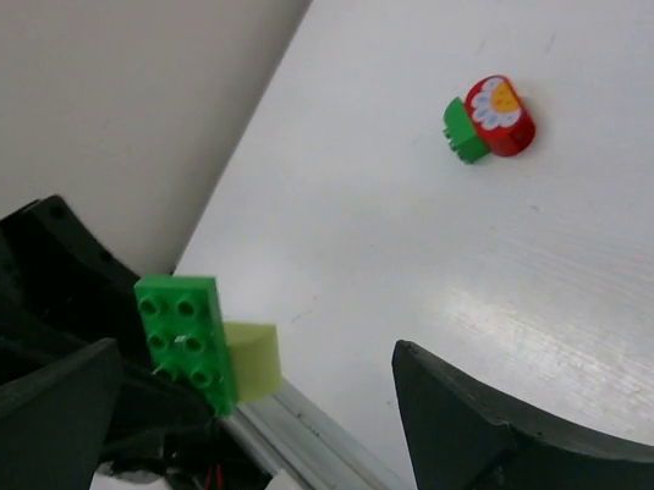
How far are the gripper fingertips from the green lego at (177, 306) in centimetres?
My estimate: 4cm.
